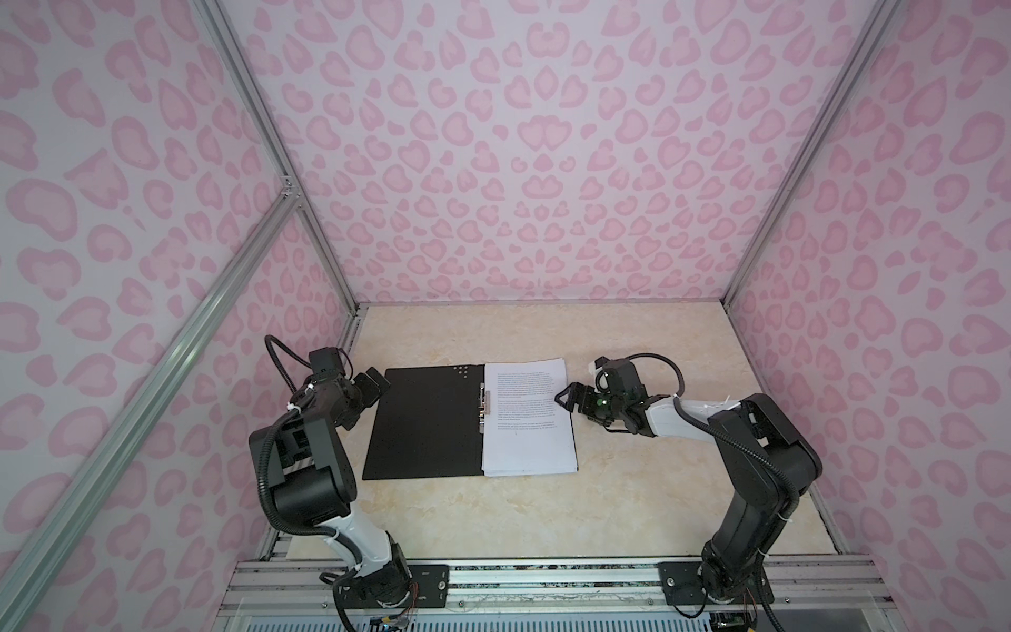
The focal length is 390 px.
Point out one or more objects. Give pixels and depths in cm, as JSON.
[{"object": "aluminium frame strut", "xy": [147, 400], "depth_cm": 56.3}]
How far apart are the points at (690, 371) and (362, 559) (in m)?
0.879
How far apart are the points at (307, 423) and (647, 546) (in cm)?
68.4
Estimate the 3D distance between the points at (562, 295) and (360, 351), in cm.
63.2
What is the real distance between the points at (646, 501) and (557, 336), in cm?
49.7
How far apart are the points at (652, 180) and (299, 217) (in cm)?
88.9
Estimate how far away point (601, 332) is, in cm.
115.9
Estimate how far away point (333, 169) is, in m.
0.941
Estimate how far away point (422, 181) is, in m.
0.968
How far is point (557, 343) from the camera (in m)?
1.136
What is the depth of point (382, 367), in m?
1.084
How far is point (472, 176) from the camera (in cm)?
96.6
